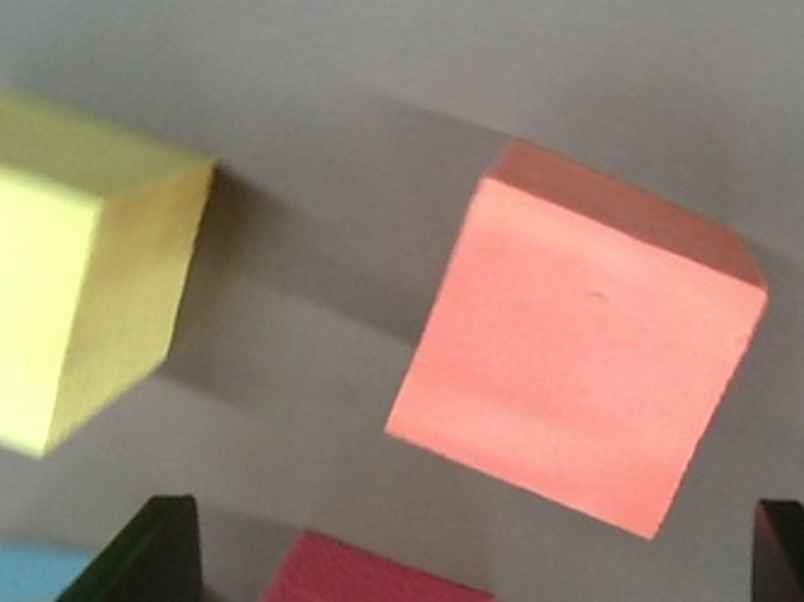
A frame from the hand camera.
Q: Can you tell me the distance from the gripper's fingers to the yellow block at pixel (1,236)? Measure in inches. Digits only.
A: 4.8
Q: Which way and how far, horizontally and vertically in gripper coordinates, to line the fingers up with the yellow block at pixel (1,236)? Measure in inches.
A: left 4.1 / up 2.0
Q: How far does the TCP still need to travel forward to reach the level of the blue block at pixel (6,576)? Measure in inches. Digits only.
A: 4.1
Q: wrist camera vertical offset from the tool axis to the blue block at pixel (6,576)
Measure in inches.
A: down 2.3
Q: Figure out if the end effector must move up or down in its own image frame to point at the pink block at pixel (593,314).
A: up
